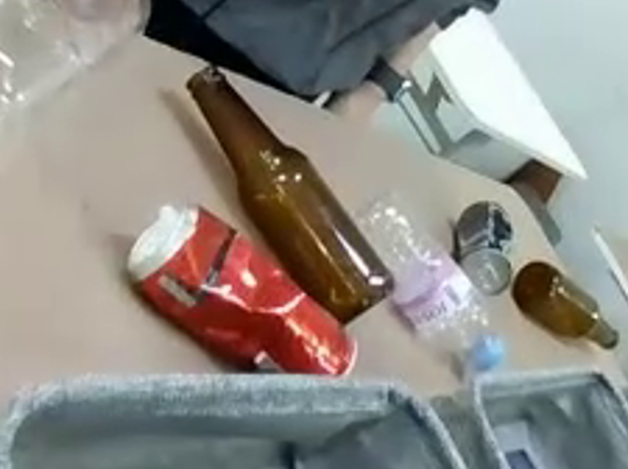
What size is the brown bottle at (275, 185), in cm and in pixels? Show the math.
True size ≈ 19.4 cm
Edges: (196, 77), (366, 309)
Size in pixels = √((366 - 196)² + (309 - 77)²) = 288 px
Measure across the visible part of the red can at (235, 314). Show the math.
True size ≈ 5.6 cm
Edges: (210, 347), (275, 263)
Size in pixels = √((275 - 210)² + (347 - 263)²) = 106 px
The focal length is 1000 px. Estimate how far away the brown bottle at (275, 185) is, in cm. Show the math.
Depth = focal length × true size / size in pixels = 1000 × 19.4 / 288 = 67.4 cm
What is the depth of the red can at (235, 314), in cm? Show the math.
Depth = focal length × true size / size in pixels = 1000 × 5.6 / 106 = 52.8 cm
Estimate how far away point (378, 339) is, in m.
0.701
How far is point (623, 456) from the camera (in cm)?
78.4
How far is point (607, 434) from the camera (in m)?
0.785
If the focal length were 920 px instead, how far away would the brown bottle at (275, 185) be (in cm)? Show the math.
Depth = focal length × true size / size in pixels = 920 × 19.4 / 288 = 62.0 cm
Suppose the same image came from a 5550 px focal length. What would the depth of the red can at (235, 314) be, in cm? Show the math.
Depth = focal length × true size / size in pixels = 5550 × 5.6 / 106 = 293.2 cm
